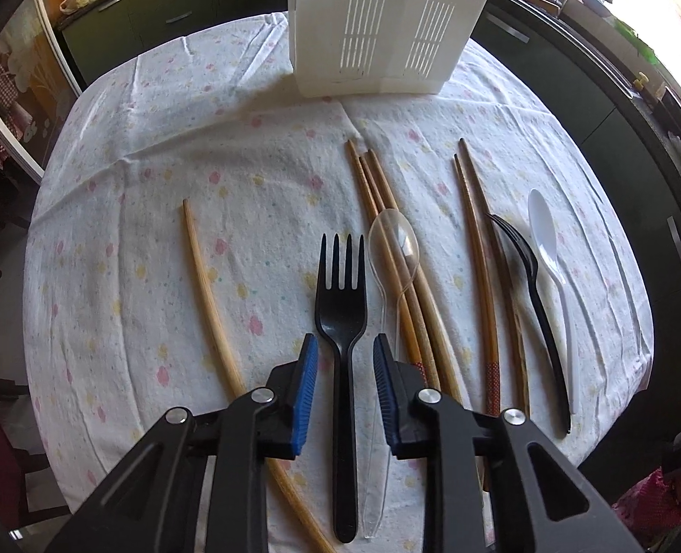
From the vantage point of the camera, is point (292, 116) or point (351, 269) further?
point (292, 116)

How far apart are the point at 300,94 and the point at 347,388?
21.2cm

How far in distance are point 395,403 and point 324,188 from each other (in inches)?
5.07

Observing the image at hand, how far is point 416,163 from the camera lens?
0.584 feet

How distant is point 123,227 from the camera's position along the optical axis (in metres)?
0.145

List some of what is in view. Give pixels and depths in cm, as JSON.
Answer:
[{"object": "white utensil holder", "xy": [374, 39], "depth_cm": 14.5}, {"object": "black fork", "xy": [342, 322], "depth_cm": 13.7}]

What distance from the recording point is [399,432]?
0.068 meters

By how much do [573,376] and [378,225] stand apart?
0.173 m

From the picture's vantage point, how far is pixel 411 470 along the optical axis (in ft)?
0.393

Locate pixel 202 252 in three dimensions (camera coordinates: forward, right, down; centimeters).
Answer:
(14.6, -7.8, -1.3)

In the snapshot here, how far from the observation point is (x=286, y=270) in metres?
0.147

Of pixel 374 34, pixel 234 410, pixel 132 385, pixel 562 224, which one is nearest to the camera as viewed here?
pixel 234 410

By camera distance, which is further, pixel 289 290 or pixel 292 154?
pixel 292 154

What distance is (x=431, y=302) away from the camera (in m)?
0.146

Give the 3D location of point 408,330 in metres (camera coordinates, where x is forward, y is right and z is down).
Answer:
(0.139, 0.035, 0.027)

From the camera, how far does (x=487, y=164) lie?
0.187 metres

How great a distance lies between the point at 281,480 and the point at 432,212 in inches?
6.88

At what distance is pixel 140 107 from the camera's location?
0.181 meters
